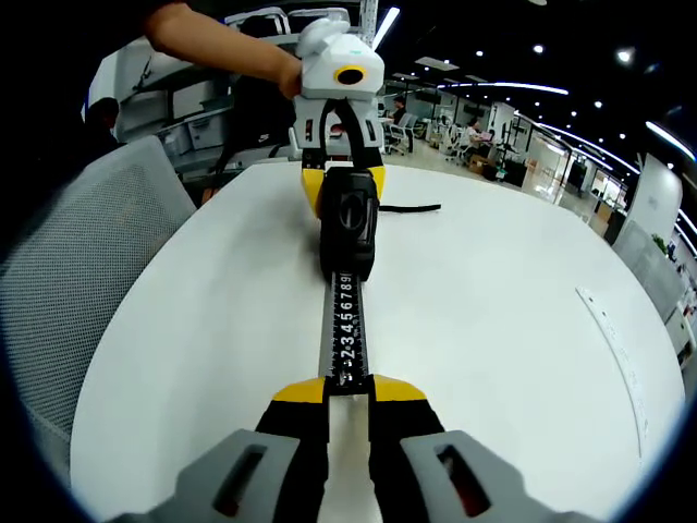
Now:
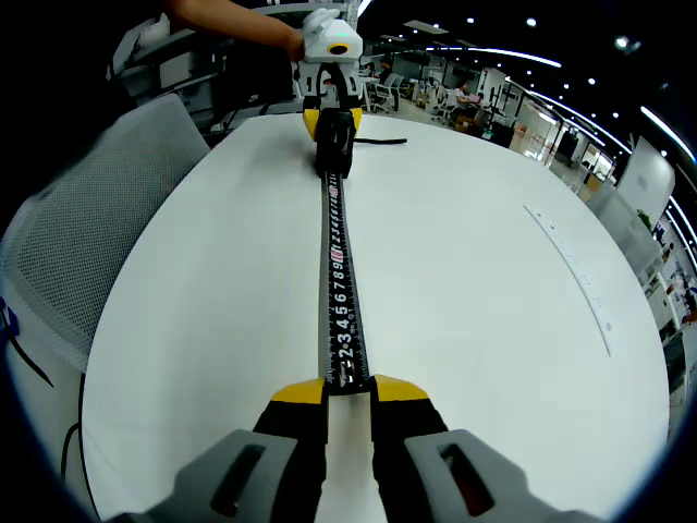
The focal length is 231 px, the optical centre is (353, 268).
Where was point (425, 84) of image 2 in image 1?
[438, 123]
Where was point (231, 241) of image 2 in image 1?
[196, 397]
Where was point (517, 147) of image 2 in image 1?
[529, 184]
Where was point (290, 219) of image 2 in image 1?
[277, 371]
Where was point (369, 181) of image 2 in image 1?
[397, 286]
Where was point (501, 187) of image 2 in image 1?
[548, 264]
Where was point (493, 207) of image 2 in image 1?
[547, 304]
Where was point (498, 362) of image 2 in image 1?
out of view
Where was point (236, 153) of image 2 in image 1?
[223, 220]
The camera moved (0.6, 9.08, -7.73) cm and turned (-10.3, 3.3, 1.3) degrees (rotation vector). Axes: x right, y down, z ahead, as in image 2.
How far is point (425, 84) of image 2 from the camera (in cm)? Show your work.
In image 1: (438, 123)
Lens distortion: too large to triangulate
Depth ≈ 399.7 cm
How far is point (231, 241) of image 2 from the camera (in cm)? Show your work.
In image 1: (196, 397)
Lens distortion: too large to triangulate
Depth ≈ 19.0 cm
